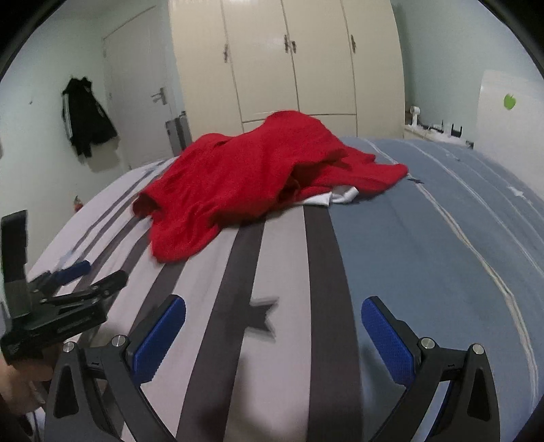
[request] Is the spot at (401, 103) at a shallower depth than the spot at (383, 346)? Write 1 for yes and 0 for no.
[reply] 0
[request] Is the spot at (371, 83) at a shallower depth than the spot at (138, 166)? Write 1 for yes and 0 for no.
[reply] 1
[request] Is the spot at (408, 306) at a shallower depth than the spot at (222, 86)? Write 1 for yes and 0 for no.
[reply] 1
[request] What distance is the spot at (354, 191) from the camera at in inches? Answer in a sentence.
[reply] In this image, the depth of the spot at (354, 191) is roughly 13.2 inches.
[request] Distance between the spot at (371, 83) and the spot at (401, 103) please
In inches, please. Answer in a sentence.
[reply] The estimated distance from the spot at (401, 103) to the spot at (371, 83) is 11.0 inches.
